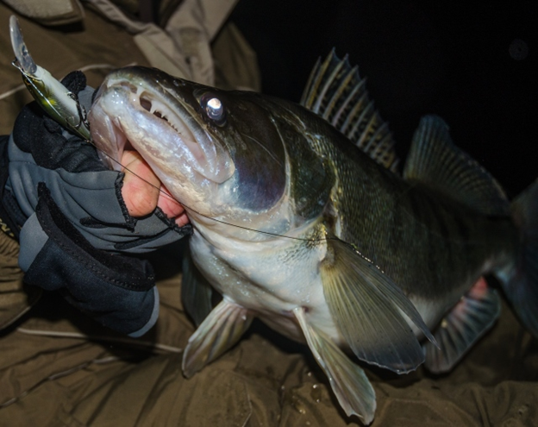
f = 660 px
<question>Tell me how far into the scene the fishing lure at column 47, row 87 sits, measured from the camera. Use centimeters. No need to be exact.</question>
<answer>41 cm</answer>
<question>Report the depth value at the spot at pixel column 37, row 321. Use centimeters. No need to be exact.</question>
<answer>58 cm</answer>
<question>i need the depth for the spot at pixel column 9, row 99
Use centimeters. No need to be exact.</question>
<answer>54 cm</answer>
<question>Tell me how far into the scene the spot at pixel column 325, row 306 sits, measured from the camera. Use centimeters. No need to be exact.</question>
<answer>53 cm</answer>
